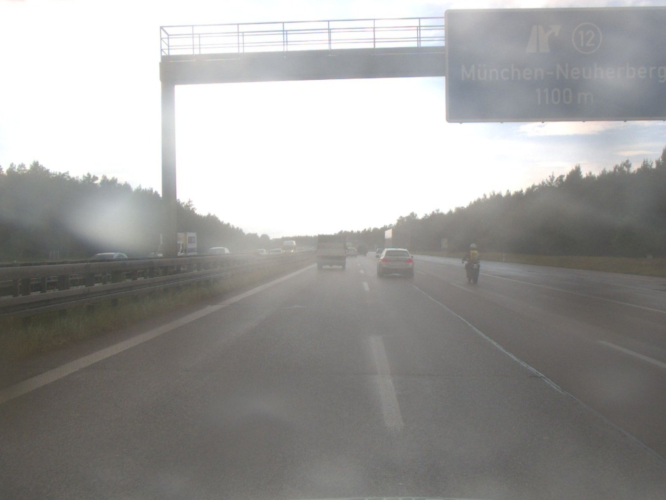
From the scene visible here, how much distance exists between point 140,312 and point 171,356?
15.1 feet

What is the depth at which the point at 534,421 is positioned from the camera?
6.13 metres

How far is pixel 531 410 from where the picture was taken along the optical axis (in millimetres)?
6549

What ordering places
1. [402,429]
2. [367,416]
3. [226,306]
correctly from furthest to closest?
[226,306] → [367,416] → [402,429]

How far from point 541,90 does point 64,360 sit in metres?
17.5

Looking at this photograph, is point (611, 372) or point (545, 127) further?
point (545, 127)

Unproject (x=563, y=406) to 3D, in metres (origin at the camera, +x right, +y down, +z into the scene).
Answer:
(2.30, 1.48, 6.73)

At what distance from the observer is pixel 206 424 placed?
20.6 feet

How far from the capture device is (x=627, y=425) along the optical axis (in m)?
6.05

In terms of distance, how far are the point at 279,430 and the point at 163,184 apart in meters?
18.1

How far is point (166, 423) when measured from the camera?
20.4 feet

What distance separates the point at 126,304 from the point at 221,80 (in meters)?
9.89

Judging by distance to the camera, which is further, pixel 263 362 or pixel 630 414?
pixel 263 362

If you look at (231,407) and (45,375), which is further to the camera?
(45,375)

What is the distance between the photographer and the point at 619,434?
5.73m

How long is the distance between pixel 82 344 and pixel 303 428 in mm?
6078

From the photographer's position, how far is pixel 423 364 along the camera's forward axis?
9.37m

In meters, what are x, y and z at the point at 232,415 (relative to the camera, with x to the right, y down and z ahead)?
(-0.93, 1.47, 6.42)

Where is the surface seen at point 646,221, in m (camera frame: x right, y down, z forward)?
(21.34, -1.84, 45.68)

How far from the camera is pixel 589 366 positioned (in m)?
9.03

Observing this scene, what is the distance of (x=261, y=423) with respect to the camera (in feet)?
20.3

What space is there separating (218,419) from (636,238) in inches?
1784

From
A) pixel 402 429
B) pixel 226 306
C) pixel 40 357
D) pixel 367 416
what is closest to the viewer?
pixel 402 429
